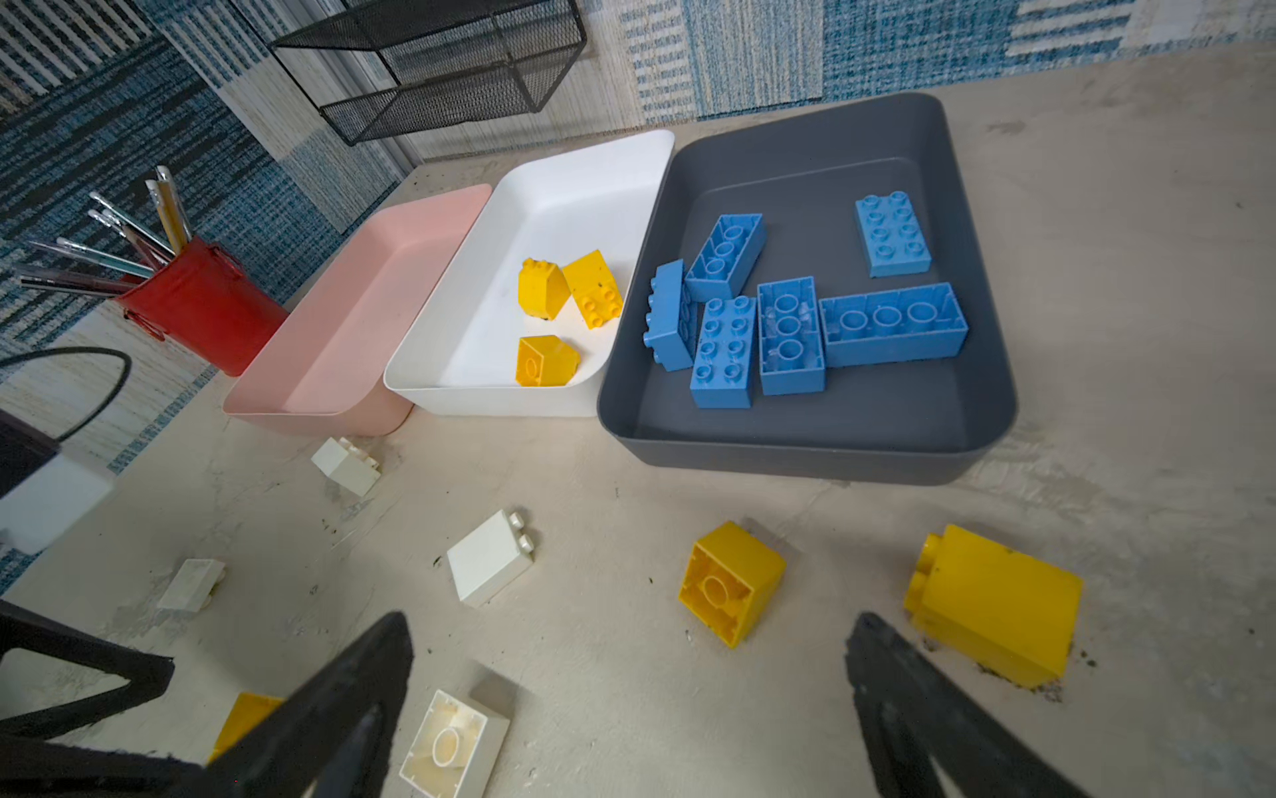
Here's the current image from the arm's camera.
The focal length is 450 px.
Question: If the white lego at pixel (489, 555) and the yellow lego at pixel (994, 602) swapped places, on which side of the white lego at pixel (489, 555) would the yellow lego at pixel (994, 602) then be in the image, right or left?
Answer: Left

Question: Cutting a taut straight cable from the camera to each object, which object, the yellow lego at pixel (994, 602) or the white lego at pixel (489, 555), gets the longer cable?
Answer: The white lego

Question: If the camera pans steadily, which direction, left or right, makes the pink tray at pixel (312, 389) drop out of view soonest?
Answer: Right

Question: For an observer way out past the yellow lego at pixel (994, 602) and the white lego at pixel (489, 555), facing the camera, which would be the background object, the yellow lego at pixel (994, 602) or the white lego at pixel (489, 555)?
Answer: The yellow lego

